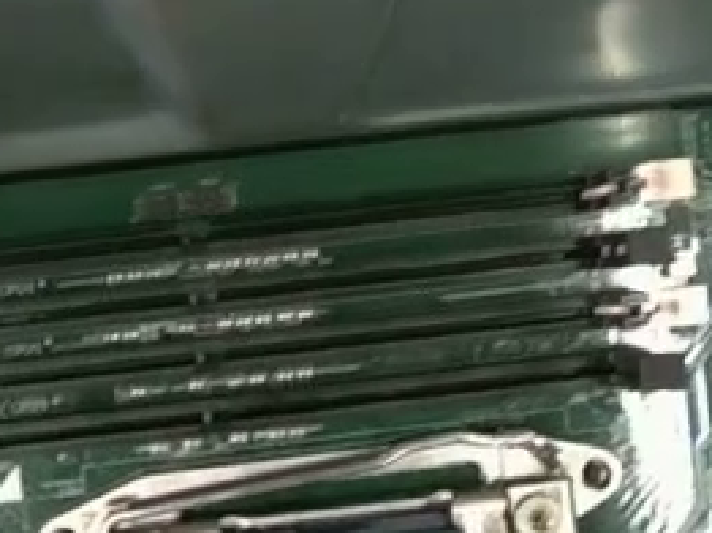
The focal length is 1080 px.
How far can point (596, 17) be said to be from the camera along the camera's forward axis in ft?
0.406

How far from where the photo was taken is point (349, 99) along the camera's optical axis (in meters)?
0.161

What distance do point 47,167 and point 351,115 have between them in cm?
5.4

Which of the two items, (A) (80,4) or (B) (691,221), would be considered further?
(B) (691,221)

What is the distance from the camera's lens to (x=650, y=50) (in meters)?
0.150

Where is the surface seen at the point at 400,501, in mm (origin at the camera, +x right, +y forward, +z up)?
(8, 185, -41)

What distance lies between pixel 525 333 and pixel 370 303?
27mm

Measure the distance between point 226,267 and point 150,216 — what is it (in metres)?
0.016

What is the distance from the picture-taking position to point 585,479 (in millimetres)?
192

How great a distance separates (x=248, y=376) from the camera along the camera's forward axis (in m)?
0.186

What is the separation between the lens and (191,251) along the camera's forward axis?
0.186 metres

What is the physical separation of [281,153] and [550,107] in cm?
4.7

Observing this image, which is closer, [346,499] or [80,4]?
[80,4]

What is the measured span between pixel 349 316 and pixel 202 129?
41 millimetres

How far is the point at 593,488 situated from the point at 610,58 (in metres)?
0.079

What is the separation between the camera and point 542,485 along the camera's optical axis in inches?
7.33

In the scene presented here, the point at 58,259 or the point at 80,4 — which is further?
the point at 58,259

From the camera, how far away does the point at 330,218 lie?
0.614ft

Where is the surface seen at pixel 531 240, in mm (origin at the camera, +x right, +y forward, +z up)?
(30, 189, 4)

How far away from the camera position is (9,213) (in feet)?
0.605

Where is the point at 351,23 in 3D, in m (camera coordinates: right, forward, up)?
(0.000, 0.114, 0.025)
